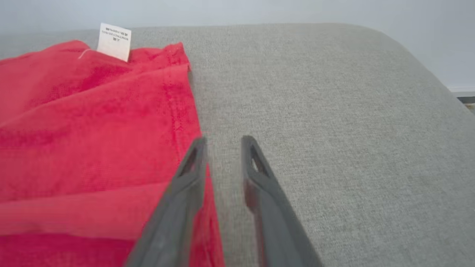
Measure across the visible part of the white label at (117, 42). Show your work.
True size ≈ 2.9 cm
Endpoints: (98, 38), (129, 46)
Size in the image = sqrt((129 - 98)^2 + (46 - 38)^2) = 32 px
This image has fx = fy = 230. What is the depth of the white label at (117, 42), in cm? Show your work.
Distance from the camera = focal length * true size / size in the image = 230 * 2.9 / 32 = 20.8 cm
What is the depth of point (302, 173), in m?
0.151
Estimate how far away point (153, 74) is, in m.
0.177
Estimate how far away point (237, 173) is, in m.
0.145
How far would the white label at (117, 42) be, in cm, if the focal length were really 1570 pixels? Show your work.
Distance from the camera = focal length * true size / size in the image = 1570 * 2.9 / 32 = 142.3 cm
